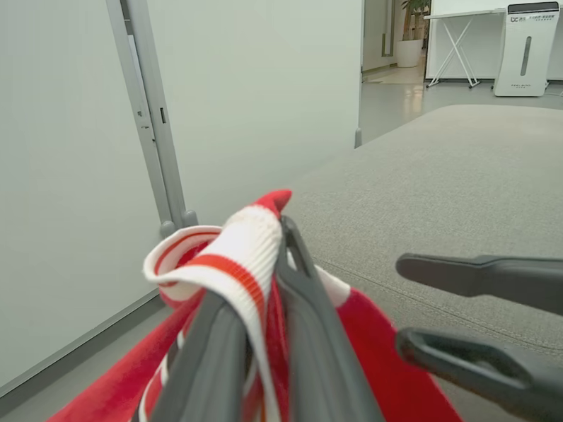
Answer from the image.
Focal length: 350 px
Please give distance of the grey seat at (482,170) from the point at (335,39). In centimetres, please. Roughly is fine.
80

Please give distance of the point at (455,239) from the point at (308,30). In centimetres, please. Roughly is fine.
88

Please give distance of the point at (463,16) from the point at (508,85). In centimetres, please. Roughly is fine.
81

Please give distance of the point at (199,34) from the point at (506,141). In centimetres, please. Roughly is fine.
72

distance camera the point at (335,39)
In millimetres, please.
1207

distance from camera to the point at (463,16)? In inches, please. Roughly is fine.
127

